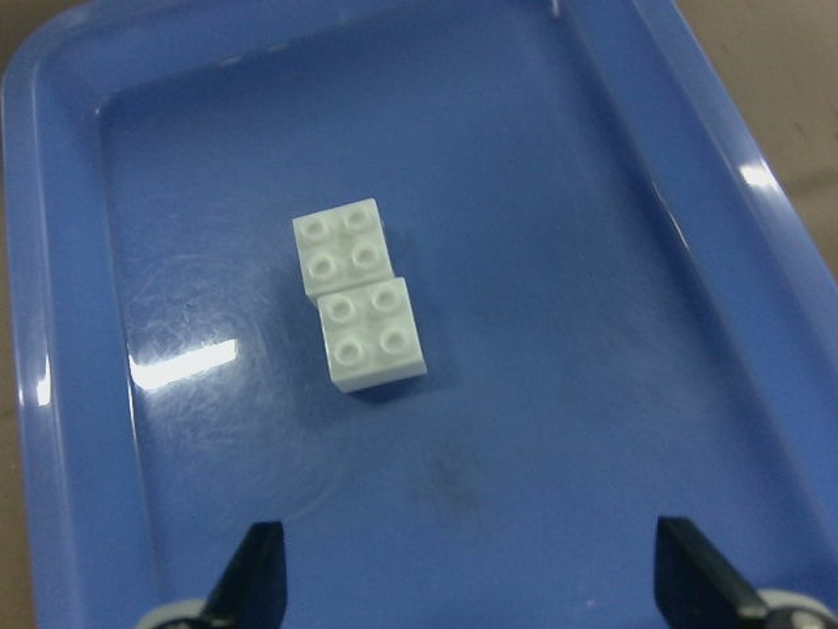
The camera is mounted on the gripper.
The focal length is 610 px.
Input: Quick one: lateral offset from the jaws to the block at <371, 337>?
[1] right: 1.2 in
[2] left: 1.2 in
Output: 2
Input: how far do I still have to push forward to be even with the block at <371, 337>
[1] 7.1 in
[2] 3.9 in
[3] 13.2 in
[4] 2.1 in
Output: 4
